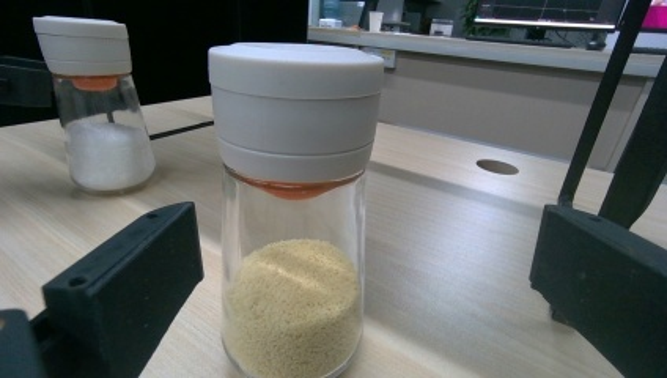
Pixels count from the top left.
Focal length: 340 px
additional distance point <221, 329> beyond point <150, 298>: 0.12 m
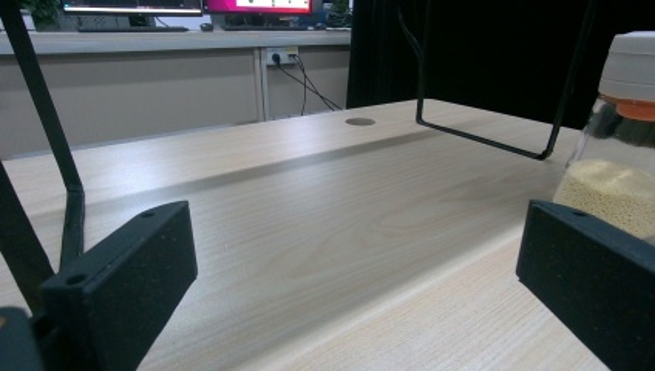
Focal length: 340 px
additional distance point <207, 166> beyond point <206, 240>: 0.14 m
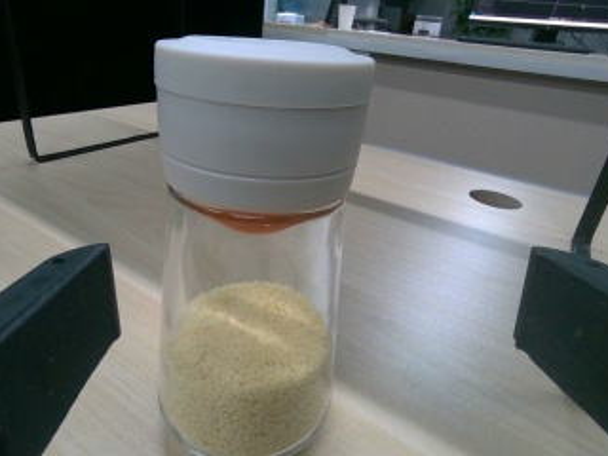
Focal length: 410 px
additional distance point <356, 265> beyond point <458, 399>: 0.10 m
